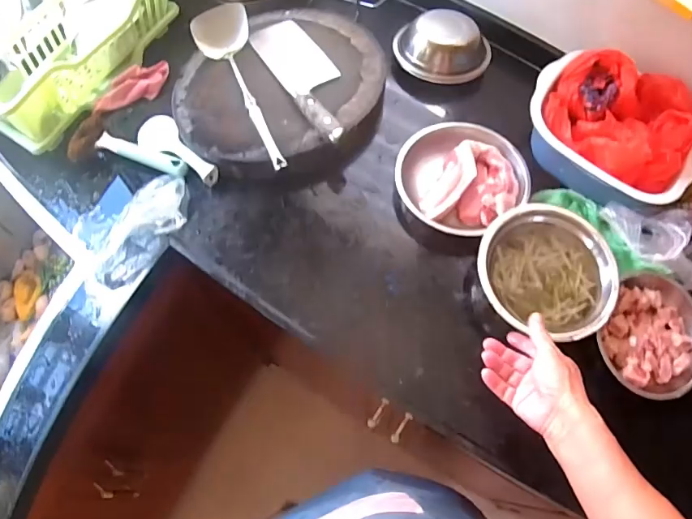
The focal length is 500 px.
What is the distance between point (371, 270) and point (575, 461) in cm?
35.5

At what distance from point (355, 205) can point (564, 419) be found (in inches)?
16.66

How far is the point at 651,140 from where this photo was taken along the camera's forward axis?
0.607m

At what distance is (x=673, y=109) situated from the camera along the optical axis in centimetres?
61.7

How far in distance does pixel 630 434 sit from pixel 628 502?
0.855ft

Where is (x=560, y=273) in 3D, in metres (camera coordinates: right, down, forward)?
(0.290, 0.016, 0.633)

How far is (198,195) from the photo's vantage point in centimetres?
74.3

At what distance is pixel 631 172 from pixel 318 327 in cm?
47.7

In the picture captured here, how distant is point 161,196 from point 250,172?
14.1cm

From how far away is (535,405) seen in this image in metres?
0.479

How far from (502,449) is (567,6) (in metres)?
0.704

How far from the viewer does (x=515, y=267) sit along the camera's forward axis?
63.8 cm

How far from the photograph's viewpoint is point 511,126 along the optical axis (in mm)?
863

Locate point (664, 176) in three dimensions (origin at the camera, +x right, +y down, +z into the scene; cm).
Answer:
(44.1, -13.6, 60.1)

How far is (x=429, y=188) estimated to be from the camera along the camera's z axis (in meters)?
0.699

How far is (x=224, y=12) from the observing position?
0.762 meters

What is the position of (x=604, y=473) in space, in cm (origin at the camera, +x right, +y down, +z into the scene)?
(23.7, 20.1, 39.0)

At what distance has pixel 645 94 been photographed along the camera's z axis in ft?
2.188
